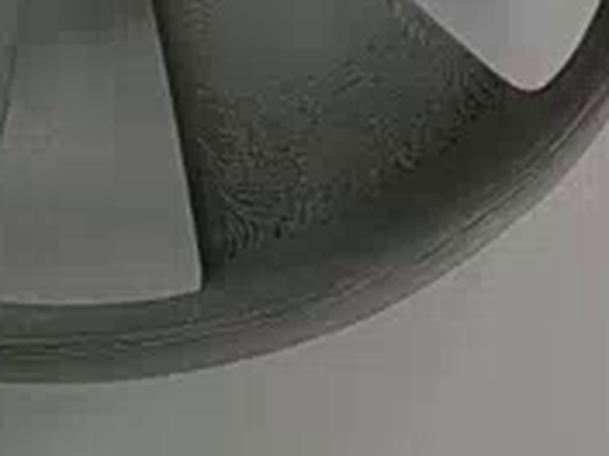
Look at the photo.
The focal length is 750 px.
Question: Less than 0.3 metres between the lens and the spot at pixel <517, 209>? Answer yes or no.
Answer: yes

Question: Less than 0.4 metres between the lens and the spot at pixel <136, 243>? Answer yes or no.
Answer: yes

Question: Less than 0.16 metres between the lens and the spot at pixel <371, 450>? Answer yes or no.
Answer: no

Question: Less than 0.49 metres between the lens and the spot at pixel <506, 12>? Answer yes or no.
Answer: yes

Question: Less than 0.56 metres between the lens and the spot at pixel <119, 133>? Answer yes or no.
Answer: yes

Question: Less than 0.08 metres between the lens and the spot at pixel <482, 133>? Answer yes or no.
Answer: no

